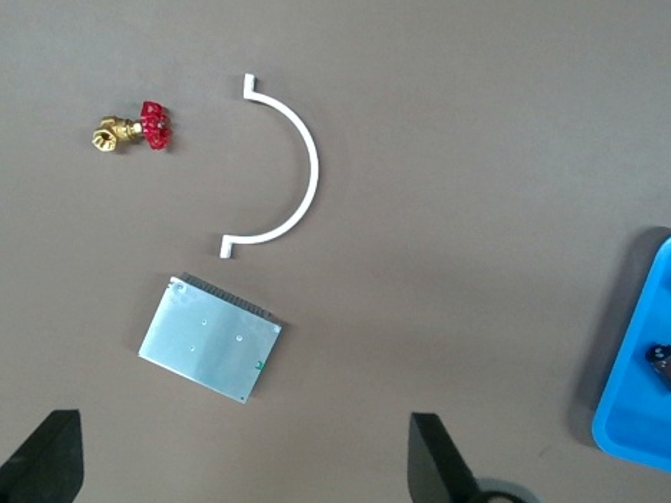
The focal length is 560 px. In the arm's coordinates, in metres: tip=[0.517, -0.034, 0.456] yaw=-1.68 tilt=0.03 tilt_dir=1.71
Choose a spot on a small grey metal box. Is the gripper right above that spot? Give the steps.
Small grey metal box: pixel (210, 337)
Going straight down, the gripper lands at: (283, 248)
Gap right in the picture ~ -0.081 m
Gap up in the picture ~ -0.090 m
Picture right, in the arm's axes = (cos(yaw), sin(yaw)) = (cos(-1.68), sin(-1.68)) = (-0.109, -0.994)
Picture up, in the arm's axes = (-sin(yaw), cos(yaw)) = (0.994, -0.109)
Move = gap right * picture right + gap up * picture up = -0.081 * (-0.109, -0.994) + (-0.090) * (0.994, -0.109) = (-0.081, 0.090) m
Target = tip + move = (0.517, -0.034) + (-0.081, 0.090) = (0.436, 0.056) m
Distance to move = sqrt((-0.081)**2 + 0.090**2) = 0.121 m
Lined up (within 0.02 m)? 0.121 >= 0.02, so no
